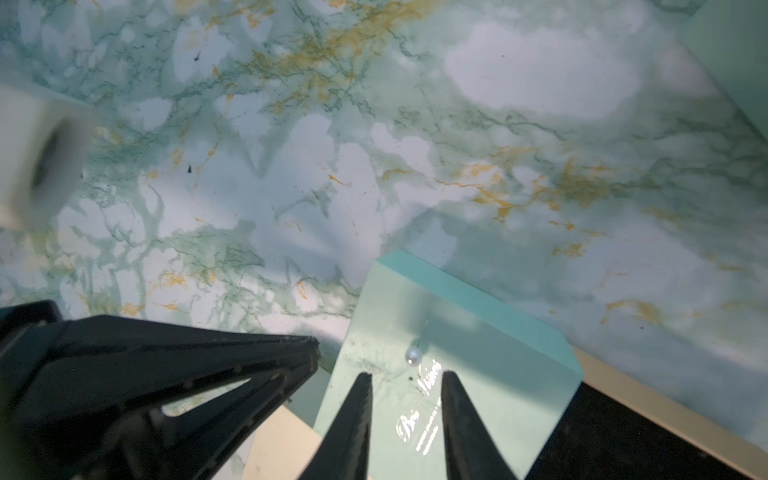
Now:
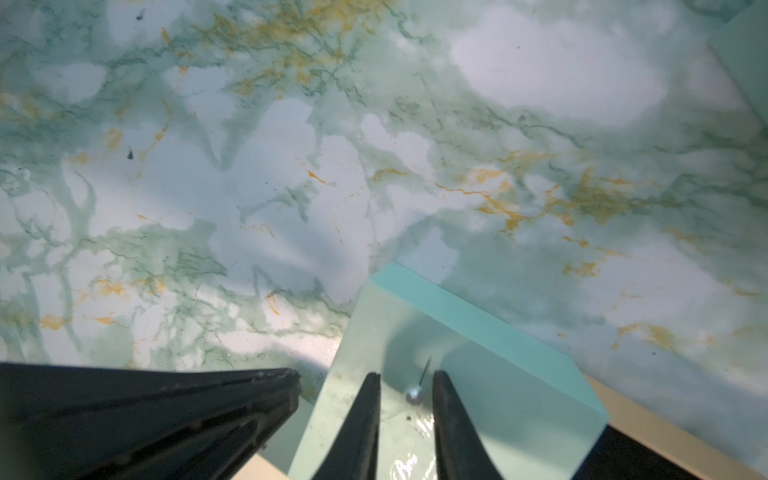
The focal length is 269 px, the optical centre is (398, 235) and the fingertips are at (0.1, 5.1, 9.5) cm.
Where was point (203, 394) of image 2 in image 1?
[243, 347]
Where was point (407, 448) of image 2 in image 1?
[410, 405]
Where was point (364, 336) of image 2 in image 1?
[372, 308]
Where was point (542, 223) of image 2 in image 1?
[531, 210]
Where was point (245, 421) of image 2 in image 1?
[275, 374]
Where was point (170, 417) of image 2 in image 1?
[219, 359]
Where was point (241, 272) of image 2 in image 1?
[276, 262]
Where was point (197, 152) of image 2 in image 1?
[240, 164]
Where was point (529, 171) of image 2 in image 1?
[517, 163]
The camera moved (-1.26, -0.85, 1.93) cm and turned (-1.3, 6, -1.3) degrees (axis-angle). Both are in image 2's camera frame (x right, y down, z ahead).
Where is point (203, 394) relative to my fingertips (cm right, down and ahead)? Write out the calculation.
Match in image 1: (243, 347)
Lens distortion: small
Corrected for the turn = (243, 347) rotated by (1.3, -6, 1.3) degrees = (202, 343)
Disparity in y = 343 - 394 = -51 px
Pixels from centre = 343 - 235 = 108 px
Depth = (focal length * move down - pixels from centre * move ahead) / disparity = (269 * (-0.85) - 108 * 1.93) / (-51) = (-228.65 - 208.44) / (-51) = -437.09 / (-51) = 8.6 cm
Right of the camera ~ -6.3 cm
Down from the camera ~ 4.8 cm
From the fingertips = (right, down, depth) - fingertips = (-6.3, 4.8, 8.6) - (0.1, 5.1, 9.5) = (-6.4, -0.3, -0.9) cm
Is that point where the fingertips would close? no
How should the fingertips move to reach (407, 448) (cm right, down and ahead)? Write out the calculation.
Match in image 1: (410, 405)
Lens distortion: small
Corrected for the turn = (410, 405) rotated by (1.3, -6, 1.3) degrees = (378, 397)
Disparity in y = 397 - 448 = -51 px
Pixels from centre = 397 - 235 = 162 px
Depth = (focal length * move down - pixels from centre * move ahead) / disparity = (269 * (-0.85) - 162 * 1.93) / (-51) = (-228.65 - 312.66) / (-51) = -541.31 / (-51) = 10.6 cm
Right of the camera ~ 0.3 cm
Down from the camera ~ 7.9 cm
From the fingertips = (right, down, depth) - fingertips = (0.3, 7.9, 10.6) - (0.1, 5.1, 9.5) = (0.2, 2.8, 1.1) cm
Is that point where the fingertips would close? no
